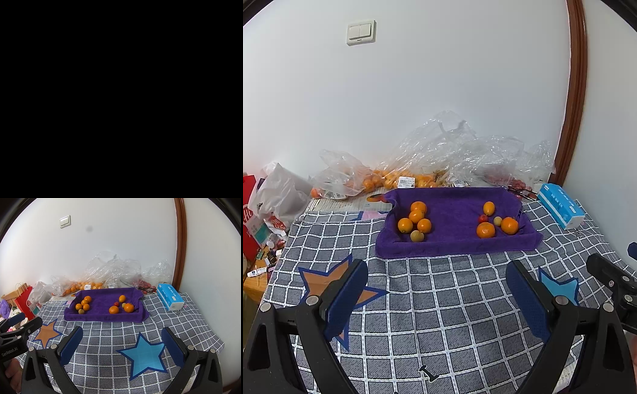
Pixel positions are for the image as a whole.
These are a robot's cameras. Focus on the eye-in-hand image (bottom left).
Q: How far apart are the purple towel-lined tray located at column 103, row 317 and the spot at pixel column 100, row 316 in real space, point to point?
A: 0.015 m
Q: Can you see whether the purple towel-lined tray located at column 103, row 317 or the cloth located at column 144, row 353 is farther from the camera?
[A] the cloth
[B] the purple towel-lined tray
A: B
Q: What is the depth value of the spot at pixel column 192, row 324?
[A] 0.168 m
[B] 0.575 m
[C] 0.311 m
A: C
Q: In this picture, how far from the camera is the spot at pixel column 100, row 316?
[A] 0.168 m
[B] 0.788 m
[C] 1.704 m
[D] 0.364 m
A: D
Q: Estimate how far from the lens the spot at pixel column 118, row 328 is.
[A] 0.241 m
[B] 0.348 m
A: B
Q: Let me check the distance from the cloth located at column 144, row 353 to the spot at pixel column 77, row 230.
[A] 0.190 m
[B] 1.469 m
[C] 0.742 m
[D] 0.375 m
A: C
